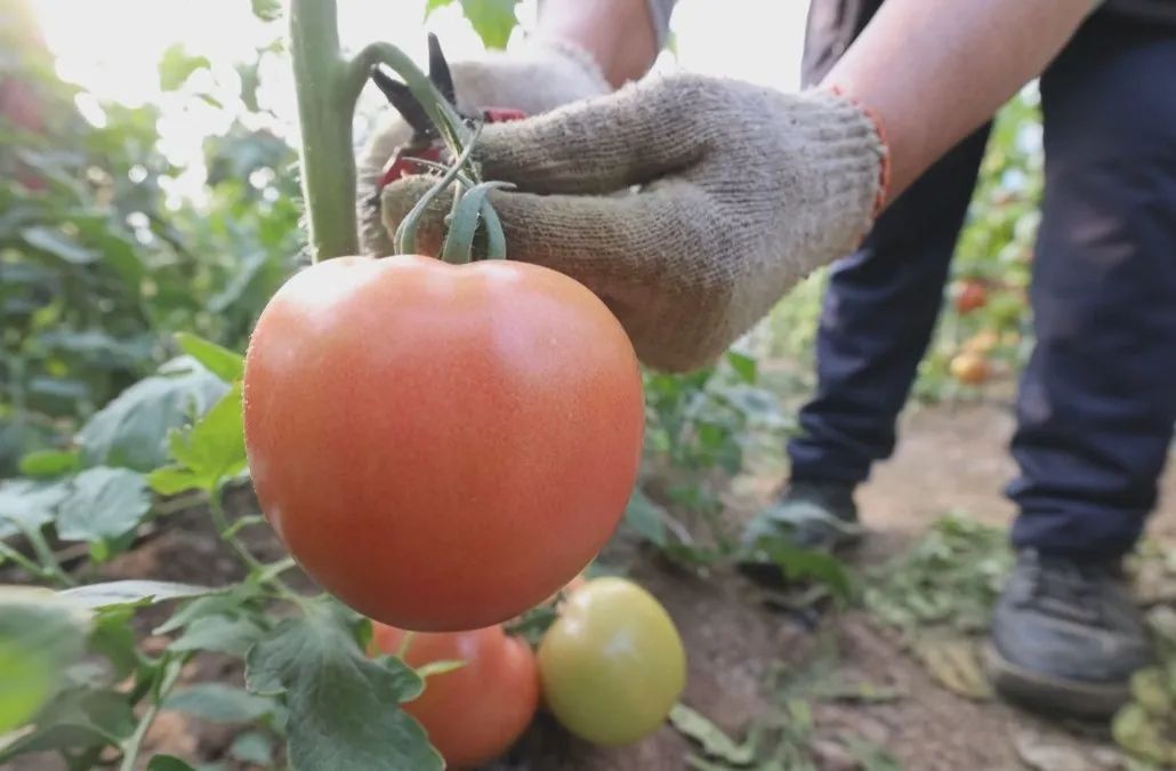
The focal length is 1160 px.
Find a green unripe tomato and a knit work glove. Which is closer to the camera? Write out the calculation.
Green unripe tomato: at (612, 663), depth ≈ 45.3 cm
Knit work glove: at (684, 205), depth ≈ 38.9 cm
Compare the depths: 38.9 < 45.3
Closer: knit work glove
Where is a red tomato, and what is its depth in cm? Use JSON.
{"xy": [442, 432], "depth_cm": 28.5}
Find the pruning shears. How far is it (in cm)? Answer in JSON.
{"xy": [421, 119], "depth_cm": 35.7}
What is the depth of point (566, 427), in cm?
29.4
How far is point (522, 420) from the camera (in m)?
0.289
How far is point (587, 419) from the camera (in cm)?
29.7
